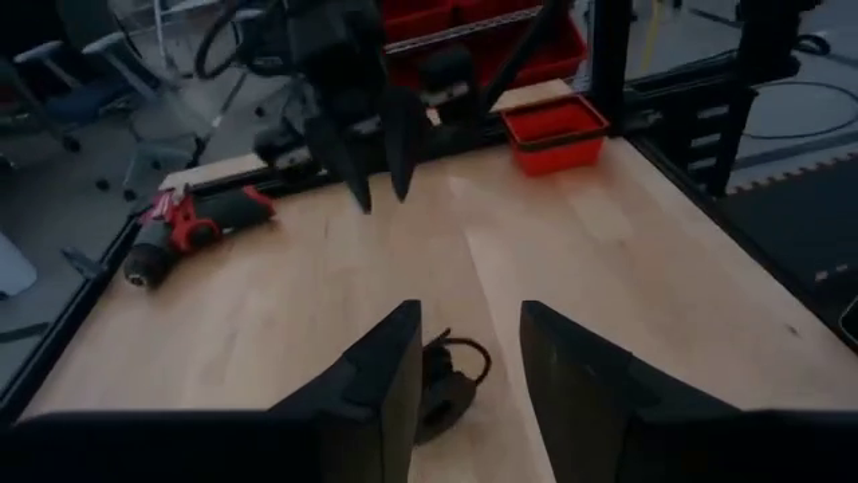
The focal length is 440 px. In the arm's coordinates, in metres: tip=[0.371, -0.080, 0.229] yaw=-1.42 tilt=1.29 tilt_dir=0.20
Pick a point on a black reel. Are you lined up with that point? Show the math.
Black reel: at (448, 396)
Going straight down, the gripper lands: below the image
Offset right in the image ≈ -0.033 m
Offset up in the image ≈ 0.111 m
Image right, in the arm's axes = (cos(yaw), sin(yaw)) = (cos(-1.42), sin(-1.42)) = (0.150, -0.989)
Image up, in the arm's axes = (-sin(yaw), cos(yaw)) = (0.989, 0.150)
Move = offset right · image right + offset up · image up = -0.033 · (0.150, -0.989) + 0.111 · (0.989, 0.150) = (0.105, 0.049) m
New position = tip + move = (0.371, -0.080) + (0.105, 0.049) = (0.476, -0.031) m
Distance to move = √(0.105² + 0.049²) = 0.116 m
Lined up (within 0.02 m)? 0.116 ≥ 0.02, so no
